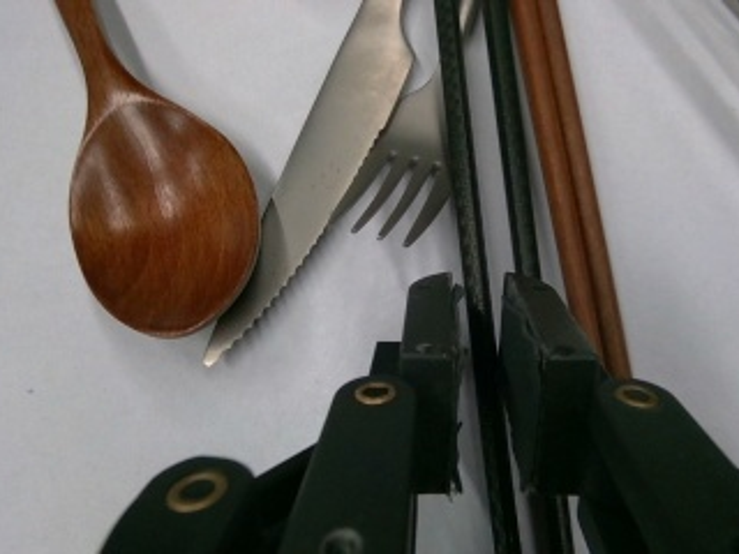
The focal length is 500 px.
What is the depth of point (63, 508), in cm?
10.1
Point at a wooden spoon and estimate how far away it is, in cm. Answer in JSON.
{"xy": [162, 197], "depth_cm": 11.2}
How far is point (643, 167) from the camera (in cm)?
12.9
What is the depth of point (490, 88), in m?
0.138
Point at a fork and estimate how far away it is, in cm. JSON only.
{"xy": [407, 148], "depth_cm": 12.8}
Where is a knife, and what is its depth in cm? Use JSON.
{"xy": [375, 58], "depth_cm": 13.8}
